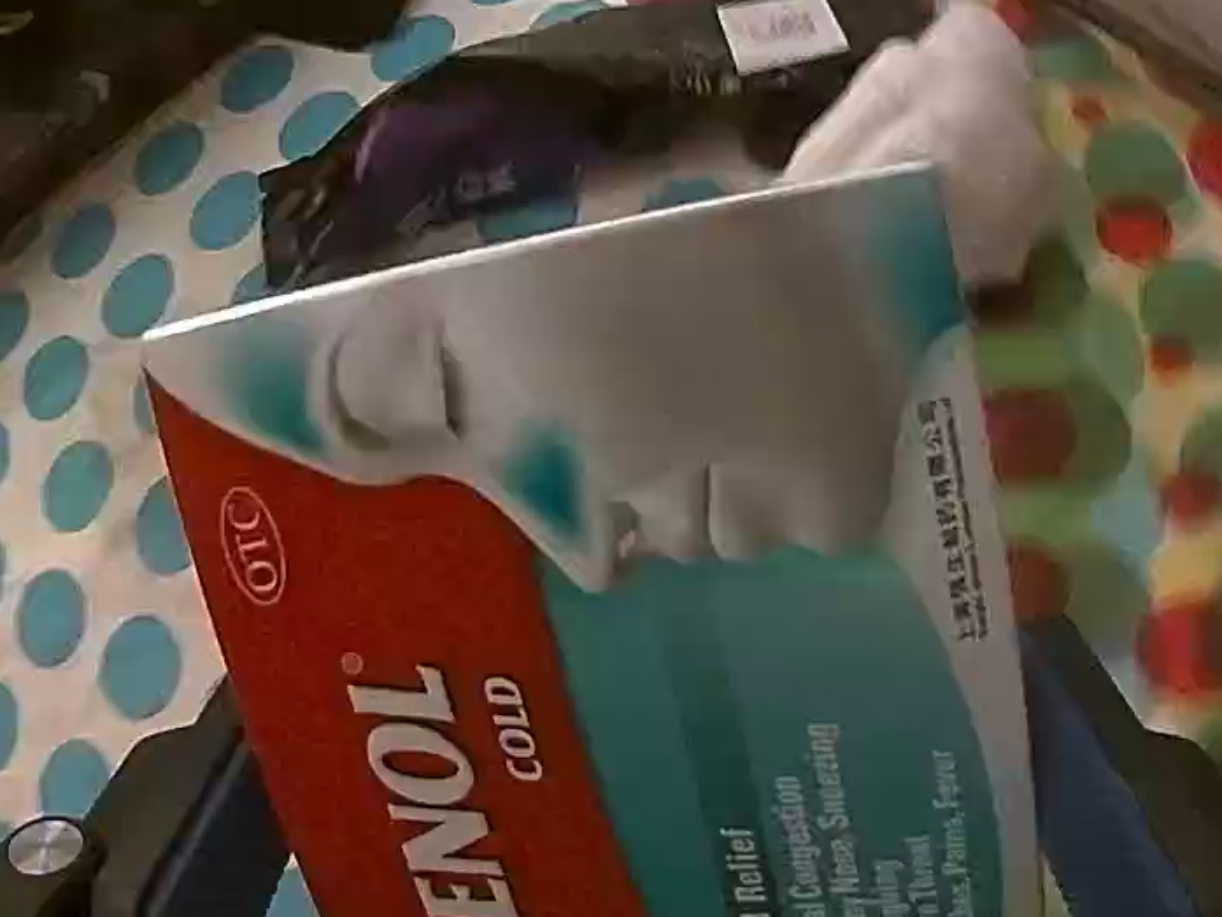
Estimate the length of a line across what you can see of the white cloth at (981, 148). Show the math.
True size ≈ 4.4 cm
Edge pixels: (856, 74), (1052, 190)
Apparent size = √((1052 - 856)² + (190 - 74)²) = 228 px
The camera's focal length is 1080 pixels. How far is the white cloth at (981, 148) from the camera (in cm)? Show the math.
Distance = focal length × true size / apparent size = 1080 × 4.4 / 228 = 20.8 cm
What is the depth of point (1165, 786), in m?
0.083
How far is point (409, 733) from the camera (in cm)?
8.5
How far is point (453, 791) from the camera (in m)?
0.086
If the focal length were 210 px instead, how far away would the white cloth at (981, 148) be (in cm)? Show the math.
Distance = focal length × true size / apparent size = 210 × 4.4 / 228 = 4.1 cm
